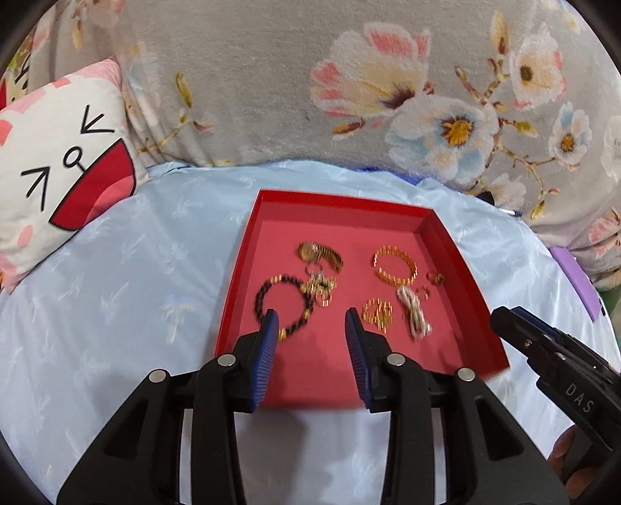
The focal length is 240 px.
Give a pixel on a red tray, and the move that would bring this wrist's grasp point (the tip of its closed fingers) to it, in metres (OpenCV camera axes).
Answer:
(477, 311), offset (0.172, 0.026, 0.066)

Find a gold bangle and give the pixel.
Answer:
(395, 265)

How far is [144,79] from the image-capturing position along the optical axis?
0.268m

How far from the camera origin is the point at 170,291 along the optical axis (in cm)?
21.7

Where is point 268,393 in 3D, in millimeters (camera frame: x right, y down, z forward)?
(-34, 114, 166)

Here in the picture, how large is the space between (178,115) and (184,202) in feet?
0.609

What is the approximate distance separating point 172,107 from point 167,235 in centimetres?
25.4

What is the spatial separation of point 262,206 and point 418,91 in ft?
0.988

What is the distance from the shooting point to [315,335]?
0.208m

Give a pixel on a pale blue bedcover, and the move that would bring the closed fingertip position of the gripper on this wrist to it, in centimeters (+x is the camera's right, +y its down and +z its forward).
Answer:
(117, 272), offset (-23.6, -1.0, 8.9)

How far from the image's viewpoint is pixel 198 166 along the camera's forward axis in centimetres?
42.0

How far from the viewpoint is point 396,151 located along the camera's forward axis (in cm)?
38.5

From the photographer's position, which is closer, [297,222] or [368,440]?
[368,440]

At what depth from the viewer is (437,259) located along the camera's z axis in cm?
28.3

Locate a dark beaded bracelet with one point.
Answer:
[264, 295]

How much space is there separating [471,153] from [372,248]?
29.8 cm

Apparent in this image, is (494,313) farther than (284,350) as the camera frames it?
No

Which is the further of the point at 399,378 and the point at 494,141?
the point at 494,141

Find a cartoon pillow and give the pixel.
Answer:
[58,175]

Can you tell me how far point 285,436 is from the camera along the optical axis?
0.138 m

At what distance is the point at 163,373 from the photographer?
0.210ft

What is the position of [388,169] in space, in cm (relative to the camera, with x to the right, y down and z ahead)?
(14.8, -15.7, 41.6)
